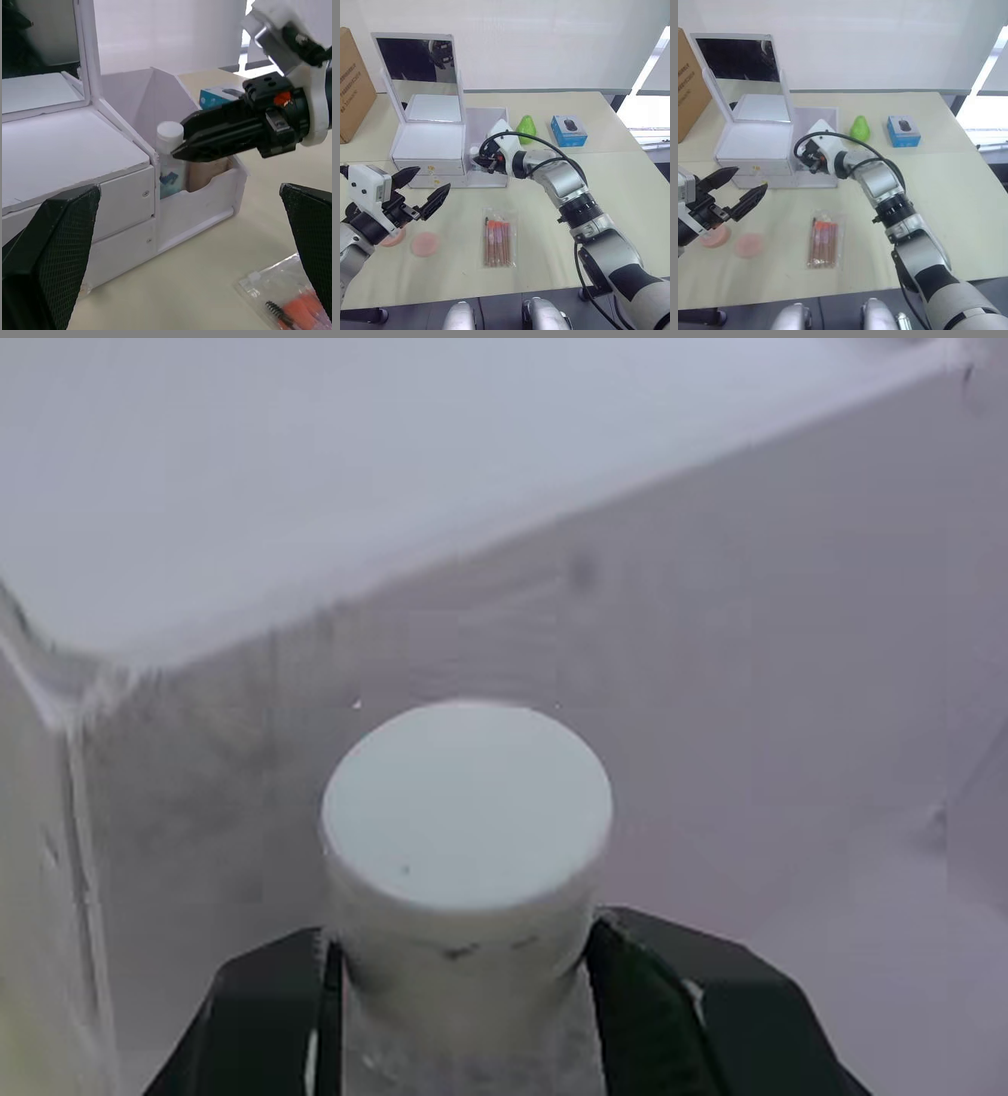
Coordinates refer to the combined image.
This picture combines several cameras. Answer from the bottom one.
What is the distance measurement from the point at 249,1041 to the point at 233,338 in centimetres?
9.8

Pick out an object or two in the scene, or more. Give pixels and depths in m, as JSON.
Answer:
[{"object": "white-capped bottle", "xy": [465, 820], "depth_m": 0.090}]

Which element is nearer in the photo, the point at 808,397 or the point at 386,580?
the point at 386,580

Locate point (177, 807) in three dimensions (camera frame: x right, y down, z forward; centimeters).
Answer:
(-3.0, 0.8, 11.0)

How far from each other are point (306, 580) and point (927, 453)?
0.083m

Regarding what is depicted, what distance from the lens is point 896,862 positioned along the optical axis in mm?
242

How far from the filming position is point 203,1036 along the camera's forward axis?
7.4 centimetres

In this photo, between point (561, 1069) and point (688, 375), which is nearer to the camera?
point (561, 1069)

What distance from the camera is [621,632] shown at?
136mm

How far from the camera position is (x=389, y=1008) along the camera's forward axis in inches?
3.65

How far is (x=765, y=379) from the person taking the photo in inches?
5.86

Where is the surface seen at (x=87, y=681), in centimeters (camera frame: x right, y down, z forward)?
(-3.5, -0.3, 9.9)

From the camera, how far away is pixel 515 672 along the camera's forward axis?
12.8cm

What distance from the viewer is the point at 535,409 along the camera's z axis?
140mm

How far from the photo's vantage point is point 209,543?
0.113 meters

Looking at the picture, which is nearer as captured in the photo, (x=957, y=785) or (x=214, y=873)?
(x=214, y=873)

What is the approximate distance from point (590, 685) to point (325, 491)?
0.037m
